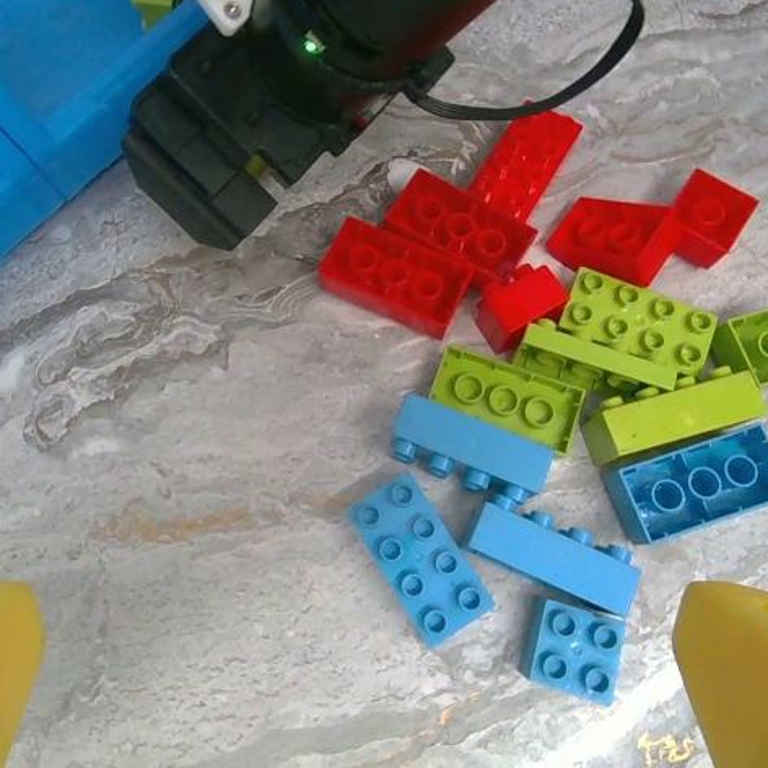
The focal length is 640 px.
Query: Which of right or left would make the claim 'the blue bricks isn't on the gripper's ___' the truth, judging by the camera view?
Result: left
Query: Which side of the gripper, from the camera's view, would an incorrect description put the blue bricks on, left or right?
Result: left
